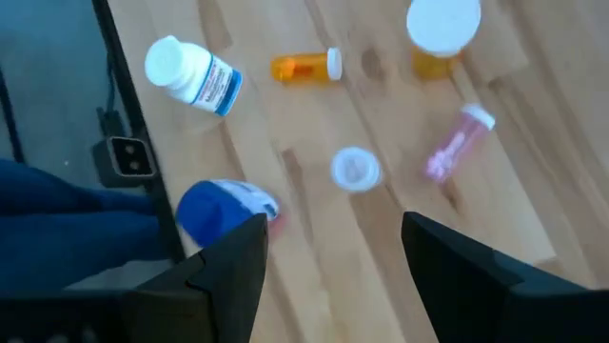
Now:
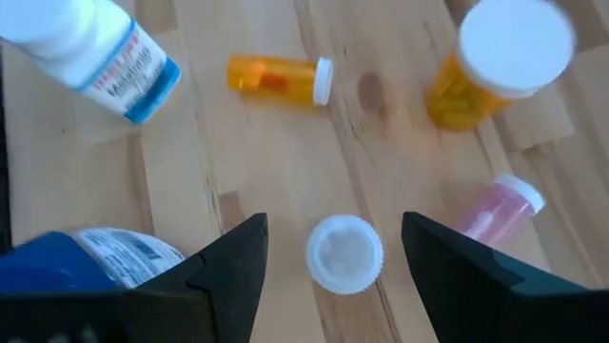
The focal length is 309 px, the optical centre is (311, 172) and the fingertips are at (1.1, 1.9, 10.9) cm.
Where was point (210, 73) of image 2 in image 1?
[260, 72]
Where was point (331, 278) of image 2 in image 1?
[348, 183]
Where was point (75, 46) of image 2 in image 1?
[188, 79]
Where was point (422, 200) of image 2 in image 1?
[415, 132]
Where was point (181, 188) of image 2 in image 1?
[257, 151]
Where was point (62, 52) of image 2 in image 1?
[183, 85]
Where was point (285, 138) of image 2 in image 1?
[316, 107]
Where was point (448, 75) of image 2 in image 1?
[413, 46]
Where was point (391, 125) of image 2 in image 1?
[388, 83]
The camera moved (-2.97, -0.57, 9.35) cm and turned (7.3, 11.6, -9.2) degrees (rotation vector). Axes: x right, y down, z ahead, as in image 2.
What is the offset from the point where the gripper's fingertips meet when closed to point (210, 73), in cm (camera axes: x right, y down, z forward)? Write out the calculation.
Match in image 1: (260, 72)
Lens distortion: small
Corrected for the turn = (260, 72) rotated by (-7.3, -11.6, 9.2) degrees = (210, 98)
Shift in y = 98 - 73 = 25 px
Pixels from centre = 98 - 172 = -74 px
Depth = (focal length · move down - pixels from centre · move ahead) / shift = (309 · (-0.57) - (-74) · 9.35) / 25 = (-176.13 - (-691.9)) / 25 = 515.77 / 25 = 20.6 cm
Right of the camera = (x - centre x) · depth / focal length = (210 - 311) · 20.6 / 309 = -6.7 cm
Down from the camera = (y - centre y) · depth / focal length = (73 - 172) · 20.6 / 309 = -6.6 cm
From the fingertips = (right, down, depth) - fingertips = (-6.7, -6.6, 20.6) - (1.1, 1.9, 10.9) = (-7.8, -8.5, 9.7) cm
Between the fingers? no
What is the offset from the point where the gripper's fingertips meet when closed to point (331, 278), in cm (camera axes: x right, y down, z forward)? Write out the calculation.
Match in image 1: (348, 183)
Lens distortion: small
Corrected for the turn = (348, 183) rotated by (-7.3, -11.6, 9.2) degrees = (280, 223)
Shift in y = 223 - 278 = -55 px
Pixels from centre = 223 - 172 = 51 px
Depth = (focal length · move down - pixels from centre · move ahead) / shift = (309 · (-0.57) - 51 · 9.35) / (-55) = (-176.13 - 476.85) / (-55) = -652.98 / (-55) = 11.9 cm
Right of the camera = (x - centre x) · depth / focal length = (331 - 311) · 11.9 / 309 = 0.8 cm
Down from the camera = (y - centre y) · depth / focal length = (278 - 172) · 11.9 / 309 = 4.1 cm
From the fingertips = (right, down, depth) - fingertips = (0.8, 4.1, 11.9) - (1.1, 1.9, 10.9) = (-0.3, 2.2, 1.0) cm
Between the fingers? no
